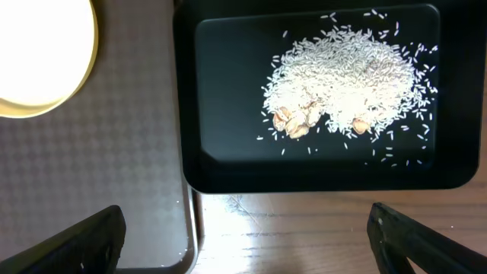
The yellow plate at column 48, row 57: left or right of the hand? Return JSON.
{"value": "left"}

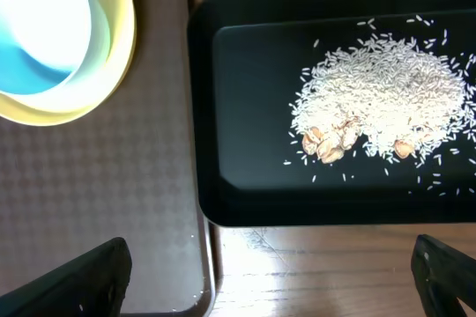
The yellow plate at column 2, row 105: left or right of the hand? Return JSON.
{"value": "left"}

